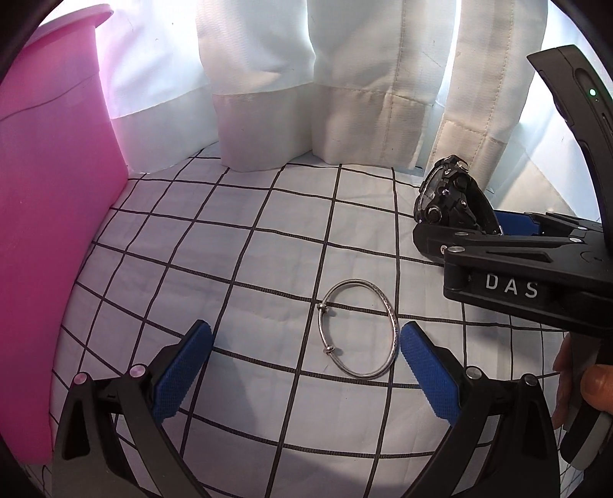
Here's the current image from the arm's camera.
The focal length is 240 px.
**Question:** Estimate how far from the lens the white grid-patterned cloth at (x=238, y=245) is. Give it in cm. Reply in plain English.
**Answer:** The depth is 14.4 centimetres.

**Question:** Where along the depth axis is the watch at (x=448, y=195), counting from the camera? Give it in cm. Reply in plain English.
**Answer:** It's roughly 11.9 centimetres from the lens.

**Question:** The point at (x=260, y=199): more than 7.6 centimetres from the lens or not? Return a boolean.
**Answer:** true

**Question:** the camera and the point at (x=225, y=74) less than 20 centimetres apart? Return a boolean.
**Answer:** true

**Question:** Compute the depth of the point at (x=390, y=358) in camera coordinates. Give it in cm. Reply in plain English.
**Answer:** The depth is 10.9 centimetres.

